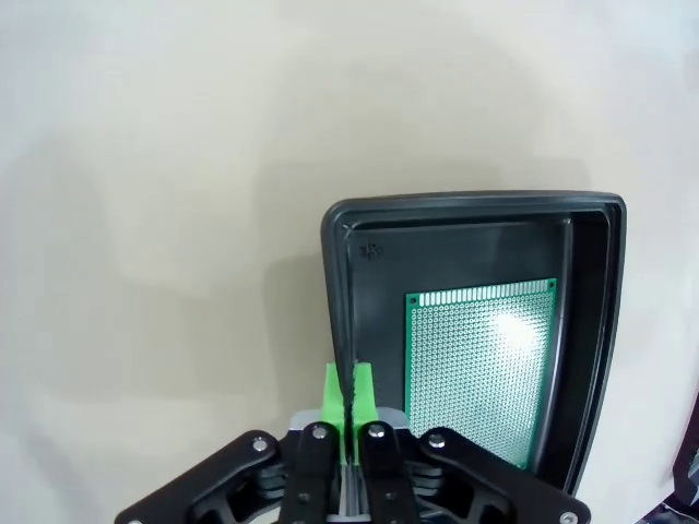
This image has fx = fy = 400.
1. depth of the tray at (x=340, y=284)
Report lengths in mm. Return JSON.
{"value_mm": 118}
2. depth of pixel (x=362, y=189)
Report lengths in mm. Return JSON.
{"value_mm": 155}
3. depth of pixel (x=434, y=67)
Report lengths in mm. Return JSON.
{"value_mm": 152}
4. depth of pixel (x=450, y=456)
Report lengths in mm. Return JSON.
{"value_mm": 93}
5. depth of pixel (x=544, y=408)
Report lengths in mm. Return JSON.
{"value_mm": 180}
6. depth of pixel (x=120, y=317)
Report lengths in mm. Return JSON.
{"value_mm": 140}
